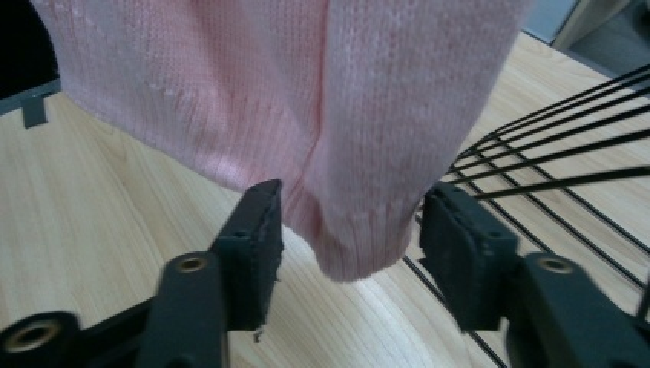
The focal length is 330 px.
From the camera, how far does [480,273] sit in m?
0.071

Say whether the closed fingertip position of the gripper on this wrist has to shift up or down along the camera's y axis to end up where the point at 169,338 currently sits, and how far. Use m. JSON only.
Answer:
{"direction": "down", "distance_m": 0.017}

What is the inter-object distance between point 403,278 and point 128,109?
208 millimetres

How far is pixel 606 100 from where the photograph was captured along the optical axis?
13.94 inches

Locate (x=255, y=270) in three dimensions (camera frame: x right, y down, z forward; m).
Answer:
(-0.015, 0.019, 0.072)

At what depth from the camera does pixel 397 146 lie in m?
0.082

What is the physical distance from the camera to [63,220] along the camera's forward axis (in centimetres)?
28.3

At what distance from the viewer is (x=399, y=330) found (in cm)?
23.1

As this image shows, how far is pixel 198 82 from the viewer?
134 millimetres

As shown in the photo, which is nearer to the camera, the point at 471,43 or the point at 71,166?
the point at 471,43

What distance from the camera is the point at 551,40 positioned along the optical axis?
1.224m

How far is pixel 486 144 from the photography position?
31.9 cm

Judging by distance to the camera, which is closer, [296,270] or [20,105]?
[296,270]

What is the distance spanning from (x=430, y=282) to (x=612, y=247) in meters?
0.152

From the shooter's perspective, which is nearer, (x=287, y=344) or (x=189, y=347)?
(x=189, y=347)

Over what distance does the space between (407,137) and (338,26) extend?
30 millimetres

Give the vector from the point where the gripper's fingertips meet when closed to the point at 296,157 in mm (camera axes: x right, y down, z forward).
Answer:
(-19, -17, 14)

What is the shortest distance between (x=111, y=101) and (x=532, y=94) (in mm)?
387

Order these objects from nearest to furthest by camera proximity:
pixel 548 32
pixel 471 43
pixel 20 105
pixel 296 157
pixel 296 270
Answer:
pixel 471 43
pixel 296 157
pixel 296 270
pixel 20 105
pixel 548 32

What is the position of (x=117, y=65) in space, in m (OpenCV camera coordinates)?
(-0.080, -0.046, 0.127)

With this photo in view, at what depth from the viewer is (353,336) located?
0.230 m

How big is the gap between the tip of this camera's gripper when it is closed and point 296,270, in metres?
0.158

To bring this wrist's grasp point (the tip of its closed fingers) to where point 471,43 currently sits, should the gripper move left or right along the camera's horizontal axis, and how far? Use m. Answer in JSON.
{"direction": "right", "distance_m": 0.022}

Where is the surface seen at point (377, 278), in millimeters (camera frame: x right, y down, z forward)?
(40, 71, 252)

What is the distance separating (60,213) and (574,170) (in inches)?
18.04

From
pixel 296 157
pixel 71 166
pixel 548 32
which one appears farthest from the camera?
pixel 548 32

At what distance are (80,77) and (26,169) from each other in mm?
254
